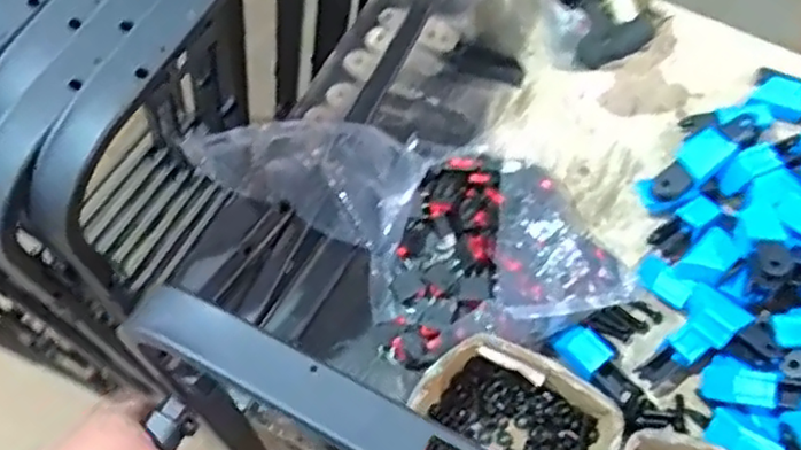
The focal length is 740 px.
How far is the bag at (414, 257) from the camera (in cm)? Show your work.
Edges: (183, 143), (634, 288)
Actual size ≈ 44.9 cm
Apparent size = √((634 − 183)² + (288 − 143)²) = 474 px
Distance from the camera = focal length × actual size ÷ apparent size = 740 × 44.9 ÷ 474 = 70.1 cm
